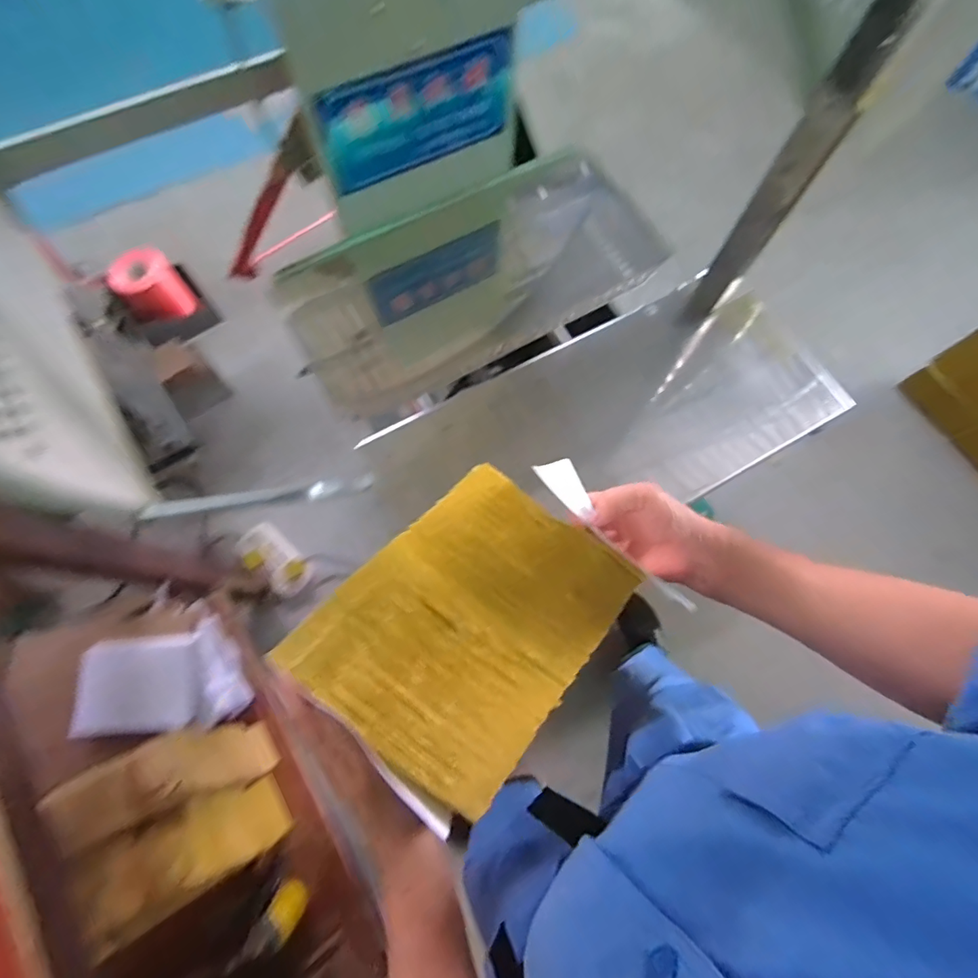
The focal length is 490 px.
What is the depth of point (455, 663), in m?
0.337
